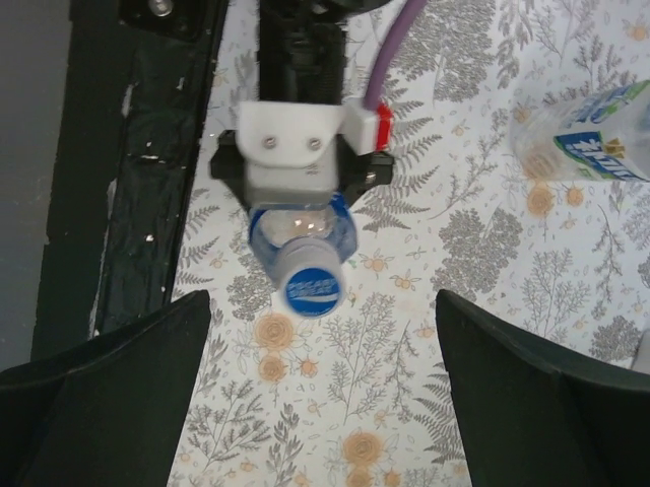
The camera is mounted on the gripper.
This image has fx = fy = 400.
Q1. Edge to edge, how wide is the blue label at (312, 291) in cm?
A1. 2.3 cm

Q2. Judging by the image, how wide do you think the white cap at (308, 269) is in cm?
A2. 2.8 cm

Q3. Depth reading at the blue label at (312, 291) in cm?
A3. 17.4 cm

